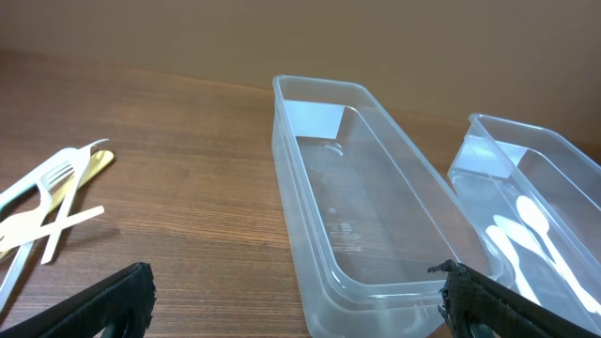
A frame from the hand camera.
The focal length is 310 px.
Query: If I wanted my jaws lined up with the white plastic utensil at (80,159), how far would I slide sideways? Use a full sentence.
Result: The sideways correction needed to align the end effector with the white plastic utensil at (80,159) is 239 mm left.
Query: Determine if the end effector, advanced 110 mm along its pointing direction, would still be short of the white plastic utensil at (80,159). True or false?
Result: true
